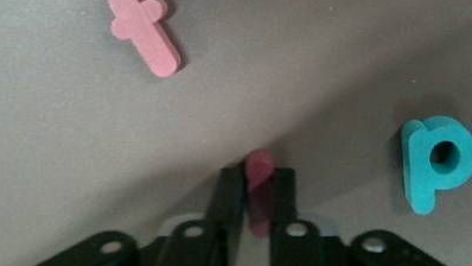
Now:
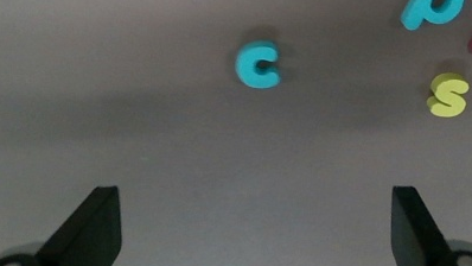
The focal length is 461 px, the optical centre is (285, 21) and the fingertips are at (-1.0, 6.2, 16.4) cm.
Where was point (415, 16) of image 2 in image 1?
[422, 192]
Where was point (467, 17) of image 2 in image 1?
out of view
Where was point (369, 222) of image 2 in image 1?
out of view
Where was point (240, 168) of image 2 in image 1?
out of view
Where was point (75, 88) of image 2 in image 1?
out of view
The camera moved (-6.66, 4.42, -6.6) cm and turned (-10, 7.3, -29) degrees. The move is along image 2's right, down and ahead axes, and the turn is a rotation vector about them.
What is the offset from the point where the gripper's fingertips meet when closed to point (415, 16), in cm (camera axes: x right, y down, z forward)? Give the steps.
Match in image 1: (422, 192)
Lens distortion: small
With the camera's turn undone = (422, 192) rotated by (10, -7.3, 29) degrees = (284, 133)
Disparity in x = 284 - 415 = -131 px
Pixels from centre = 284 - 285 = -1 px
Depth = (focal length * move right - pixels from centre * move ahead) / disparity = (461 * (-6.66) - (-1) * (-6.6)) / (-131) = (-3070.26 - 6.6) / (-131) = -3076.86 / (-131) = 23.5 cm
Right of the camera = (x - centre x) * depth / focal length = (415 - 285) * 23.5 / 461 = 6.6 cm
Down from the camera = (y - centre y) * depth / focal length = (16 - 21) * 23.5 / 461 = -0.3 cm
From the fingertips = (right, down, depth) - fingertips = (6.6, -0.3, 23.5) - (-1.0, 6.2, 16.4) = (7.6, -6.5, 7.1) cm
Between the fingers? no
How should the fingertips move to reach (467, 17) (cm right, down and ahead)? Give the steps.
Match in image 1: out of view, so can't triangulate
Estimated depth: about 24.4 cm
Right of the camera = (x - centre x) * depth / focal length = (467 - 285) * 24.4 / 461 = 9.6 cm
Down from the camera = (y - centre y) * depth / focal length = (17 - 21) * 24.4 / 461 = -0.2 cm
From the fingertips = (right, down, depth) - fingertips = (9.6, -0.2, 24.4) - (-1.0, 6.2, 16.4) = (10.6, -6.4, 8.0) cm
Between the fingers? no
